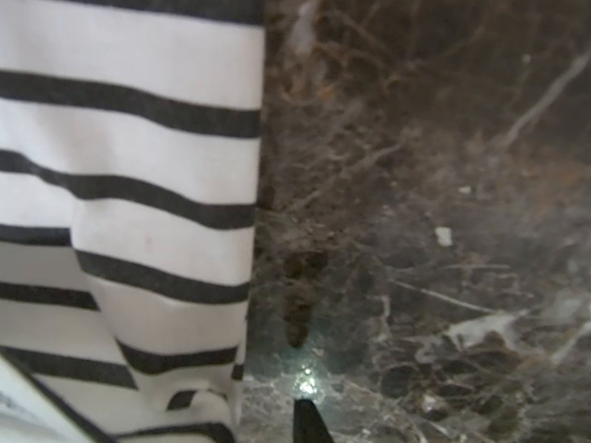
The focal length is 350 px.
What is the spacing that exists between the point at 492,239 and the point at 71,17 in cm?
9.9

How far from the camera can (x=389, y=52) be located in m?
0.071

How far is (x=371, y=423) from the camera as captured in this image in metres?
0.118

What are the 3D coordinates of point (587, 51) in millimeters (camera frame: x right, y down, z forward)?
(54, -30, 73)

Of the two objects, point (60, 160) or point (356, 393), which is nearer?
point (60, 160)

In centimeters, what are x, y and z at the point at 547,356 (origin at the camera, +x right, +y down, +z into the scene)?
(6.9, 3.5, 10.6)

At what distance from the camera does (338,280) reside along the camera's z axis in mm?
93

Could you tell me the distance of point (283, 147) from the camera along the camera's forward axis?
78mm

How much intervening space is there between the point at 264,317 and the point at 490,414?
0.255 feet

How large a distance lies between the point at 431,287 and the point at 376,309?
15 millimetres

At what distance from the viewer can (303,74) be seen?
72 mm

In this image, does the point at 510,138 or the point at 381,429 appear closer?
the point at 510,138

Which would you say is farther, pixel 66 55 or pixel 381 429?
pixel 381 429

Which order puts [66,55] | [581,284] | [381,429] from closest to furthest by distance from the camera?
[66,55]
[581,284]
[381,429]

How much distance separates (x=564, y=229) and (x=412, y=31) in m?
0.056

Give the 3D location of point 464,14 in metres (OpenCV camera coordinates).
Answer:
(0.031, -0.036, 0.069)

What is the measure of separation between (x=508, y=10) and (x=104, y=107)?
0.255ft

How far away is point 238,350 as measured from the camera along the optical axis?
89 mm

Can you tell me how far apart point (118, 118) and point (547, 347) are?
12.2cm

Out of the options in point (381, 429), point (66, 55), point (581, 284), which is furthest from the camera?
point (381, 429)

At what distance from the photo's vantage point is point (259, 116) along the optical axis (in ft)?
0.237

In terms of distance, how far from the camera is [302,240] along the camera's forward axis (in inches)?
3.45

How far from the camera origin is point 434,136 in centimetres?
7.8
